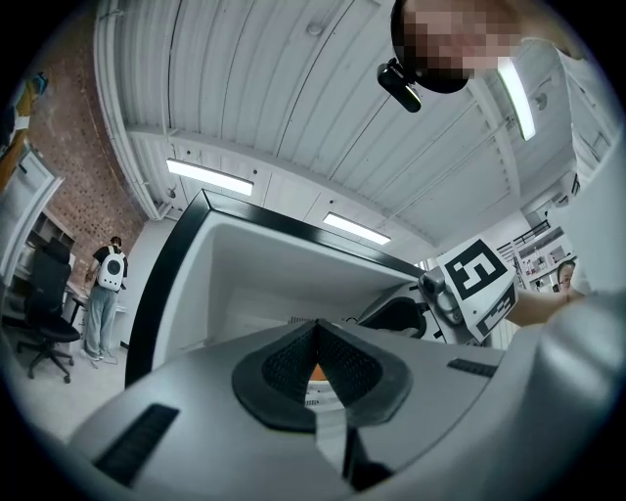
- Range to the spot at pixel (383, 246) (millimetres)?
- 2952 mm
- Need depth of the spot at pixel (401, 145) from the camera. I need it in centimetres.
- 127.4 cm
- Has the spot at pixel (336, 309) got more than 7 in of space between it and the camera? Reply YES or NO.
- YES
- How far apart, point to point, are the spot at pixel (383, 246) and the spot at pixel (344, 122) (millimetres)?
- 2430 mm
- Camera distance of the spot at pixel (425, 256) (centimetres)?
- 297.6 cm
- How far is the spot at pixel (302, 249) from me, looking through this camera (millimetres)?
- 135 mm
